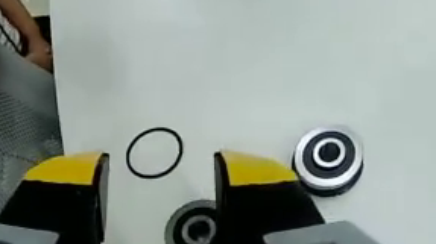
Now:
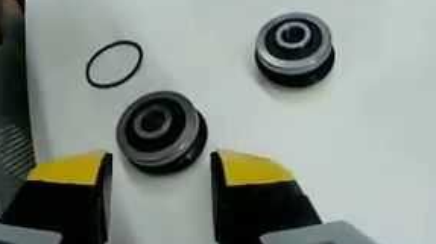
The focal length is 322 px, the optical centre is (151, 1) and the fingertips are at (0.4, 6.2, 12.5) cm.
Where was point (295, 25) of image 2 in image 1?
[328, 141]
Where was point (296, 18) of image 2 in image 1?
[333, 132]
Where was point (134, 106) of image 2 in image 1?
[181, 212]
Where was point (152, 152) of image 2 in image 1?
out of view
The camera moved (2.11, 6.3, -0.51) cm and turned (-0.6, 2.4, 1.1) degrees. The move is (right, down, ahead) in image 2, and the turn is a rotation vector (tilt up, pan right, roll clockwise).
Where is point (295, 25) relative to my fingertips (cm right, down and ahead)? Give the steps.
In image 1: (328, 141)
Lens distortion: too large to triangulate
Estimated depth ~ 15.9 cm
Right of the camera ~ 7.7 cm
Down from the camera ~ 1.3 cm
From the fingertips = (right, down, depth) - fingertips = (7.7, 1.3, 15.9) - (0.4, 6.2, 12.5) = (7.3, -4.9, 3.4) cm
Between the fingers? no
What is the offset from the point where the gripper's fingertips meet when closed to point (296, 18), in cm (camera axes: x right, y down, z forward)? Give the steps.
In image 1: (333, 132)
Lens distortion: too large to triangulate
Estimated depth ~ 16.4 cm
Right of the camera ~ 8.0 cm
Down from the camera ~ 1.0 cm
From the fingertips = (right, down, depth) - fingertips = (8.0, 1.0, 16.4) - (0.4, 6.2, 12.5) = (7.6, -5.2, 3.9) cm
Between the fingers? no
